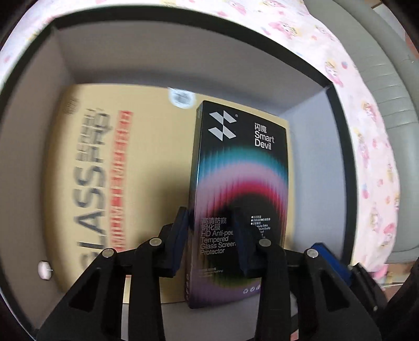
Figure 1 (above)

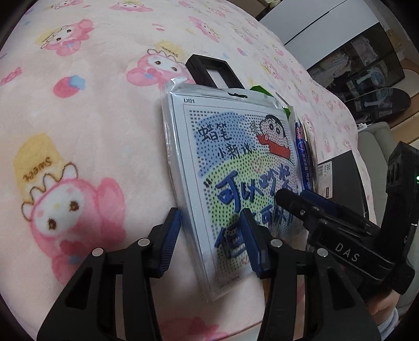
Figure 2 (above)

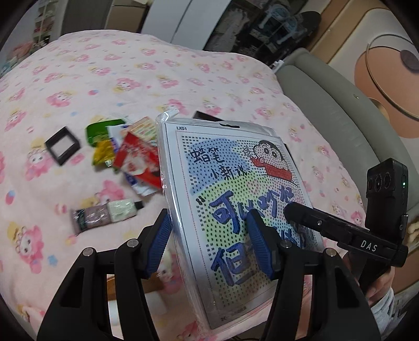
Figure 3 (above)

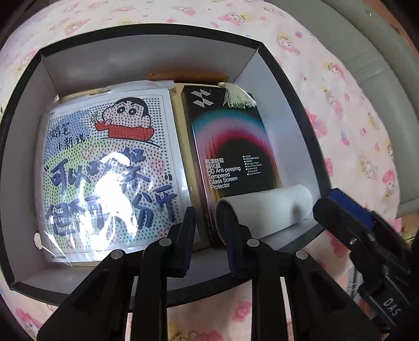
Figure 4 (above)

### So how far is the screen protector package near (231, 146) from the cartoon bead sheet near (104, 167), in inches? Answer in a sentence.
They're about 5.2 in apart.

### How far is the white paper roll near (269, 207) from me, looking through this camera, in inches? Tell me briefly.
About 5.0 in.

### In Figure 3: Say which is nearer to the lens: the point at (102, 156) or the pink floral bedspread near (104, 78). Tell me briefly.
Closer: the point at (102, 156)

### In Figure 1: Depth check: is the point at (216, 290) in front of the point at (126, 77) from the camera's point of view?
Yes

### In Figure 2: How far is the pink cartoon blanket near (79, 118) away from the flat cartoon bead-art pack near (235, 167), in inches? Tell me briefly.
Around 5.3 in, point to point.

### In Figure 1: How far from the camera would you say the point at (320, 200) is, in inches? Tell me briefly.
5.2 in.

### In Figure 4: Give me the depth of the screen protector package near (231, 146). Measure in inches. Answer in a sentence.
It's 6.9 in away.

